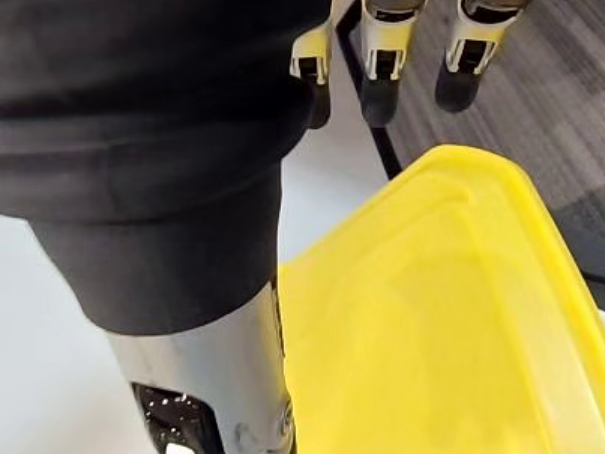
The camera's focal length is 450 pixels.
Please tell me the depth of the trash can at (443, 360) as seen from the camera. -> ~12.8 inches.
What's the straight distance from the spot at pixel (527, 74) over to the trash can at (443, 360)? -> ~25.4 inches.
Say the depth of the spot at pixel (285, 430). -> ~3.2 inches.
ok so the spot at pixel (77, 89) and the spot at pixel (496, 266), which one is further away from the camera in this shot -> The spot at pixel (496, 266).
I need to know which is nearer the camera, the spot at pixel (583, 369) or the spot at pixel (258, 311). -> The spot at pixel (258, 311).
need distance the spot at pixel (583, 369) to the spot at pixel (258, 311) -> ~9.9 inches.
